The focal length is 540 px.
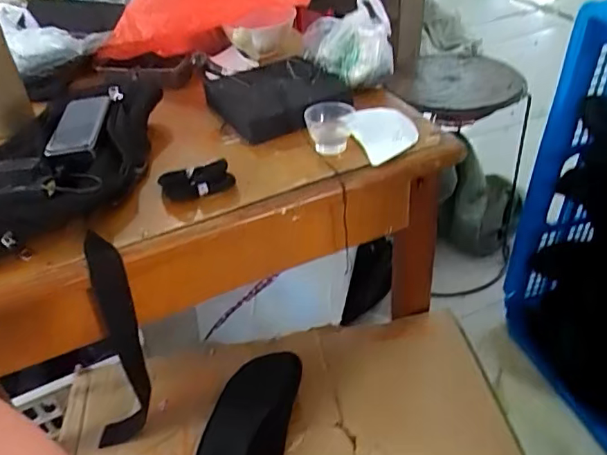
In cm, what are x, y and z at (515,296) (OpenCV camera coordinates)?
(43.1, 13.9, 109.4)

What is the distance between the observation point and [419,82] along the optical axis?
1.105m

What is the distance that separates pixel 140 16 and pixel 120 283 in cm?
48.4

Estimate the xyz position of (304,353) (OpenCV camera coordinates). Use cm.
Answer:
(0.2, 17.2, 73.7)

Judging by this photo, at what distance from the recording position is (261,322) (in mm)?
1078

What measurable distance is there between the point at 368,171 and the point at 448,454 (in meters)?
0.332

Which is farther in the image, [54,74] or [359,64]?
[54,74]

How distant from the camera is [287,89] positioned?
677mm

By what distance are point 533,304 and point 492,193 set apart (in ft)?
1.014

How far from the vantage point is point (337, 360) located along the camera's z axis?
72.5 centimetres

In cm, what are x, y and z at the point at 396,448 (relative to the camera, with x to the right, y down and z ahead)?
(10.8, 25.5, 62.5)

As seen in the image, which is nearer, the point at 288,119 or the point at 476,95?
the point at 288,119

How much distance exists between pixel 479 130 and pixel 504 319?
0.779 meters

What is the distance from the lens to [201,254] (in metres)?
0.541

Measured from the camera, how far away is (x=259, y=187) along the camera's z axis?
23.04 inches

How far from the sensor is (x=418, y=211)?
2.194 ft

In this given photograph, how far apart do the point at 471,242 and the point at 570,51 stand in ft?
1.969

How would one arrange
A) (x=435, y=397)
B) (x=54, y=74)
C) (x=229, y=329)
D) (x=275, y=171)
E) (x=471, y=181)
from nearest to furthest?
(x=275, y=171)
(x=435, y=397)
(x=54, y=74)
(x=229, y=329)
(x=471, y=181)

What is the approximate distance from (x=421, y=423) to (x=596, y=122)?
0.549m

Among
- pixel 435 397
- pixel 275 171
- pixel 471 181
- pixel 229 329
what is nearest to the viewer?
pixel 275 171

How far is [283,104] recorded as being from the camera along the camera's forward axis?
25.90 inches

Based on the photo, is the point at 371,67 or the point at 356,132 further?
the point at 371,67

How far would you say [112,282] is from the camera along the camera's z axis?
51.4 cm
